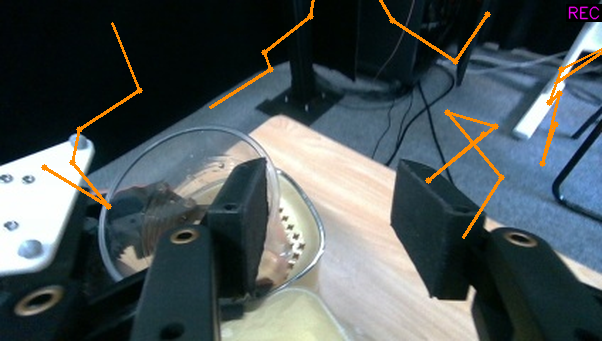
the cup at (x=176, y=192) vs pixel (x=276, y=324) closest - the cup at (x=176, y=192)
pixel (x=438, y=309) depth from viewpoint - 350 millimetres
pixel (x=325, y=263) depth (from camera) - 400 millimetres
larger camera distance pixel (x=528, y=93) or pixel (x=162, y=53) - pixel (x=528, y=93)
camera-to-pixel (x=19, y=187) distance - 135 millimetres
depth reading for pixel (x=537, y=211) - 1112 millimetres
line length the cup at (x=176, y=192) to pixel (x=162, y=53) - 1200 millimetres
